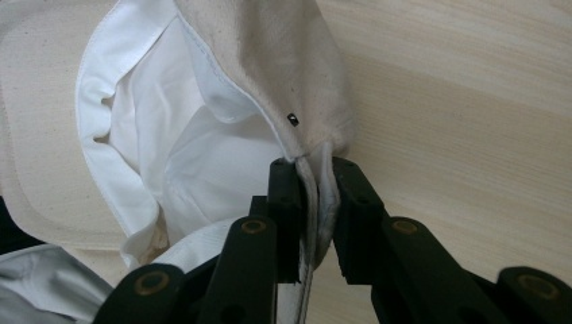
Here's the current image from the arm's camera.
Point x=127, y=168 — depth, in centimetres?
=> ~20.4 centimetres.
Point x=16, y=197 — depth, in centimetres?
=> ~21.4 centimetres.
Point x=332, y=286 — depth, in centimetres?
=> ~20.6 centimetres.
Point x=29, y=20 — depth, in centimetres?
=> ~17.9 centimetres.
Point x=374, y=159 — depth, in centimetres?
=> ~18.9 centimetres.
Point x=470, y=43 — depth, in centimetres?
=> ~16.9 centimetres.
